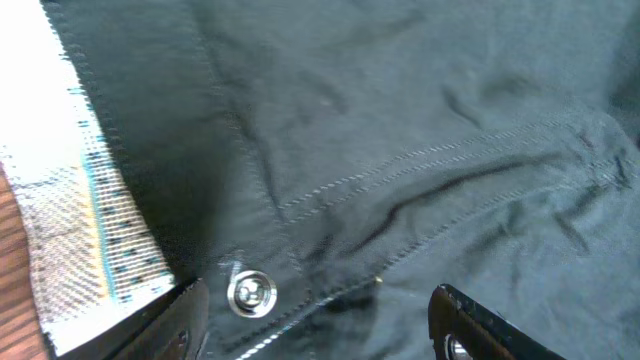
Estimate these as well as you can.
Give your best guess for how wide the button at column 252, row 291 is.
1.9 cm

Guess how far the button at column 252, row 291 is from the lens.
12.8 cm

What is the direct line distance between the dark fabric at column 358, row 140 and the button at column 252, row 291?
7.6 cm

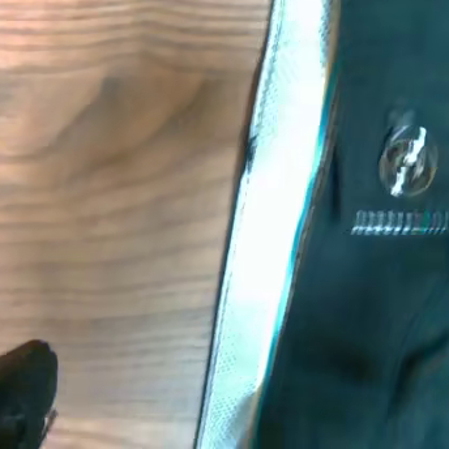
Guess how far the button at column 409, row 154 is from the lens.
13.5 cm

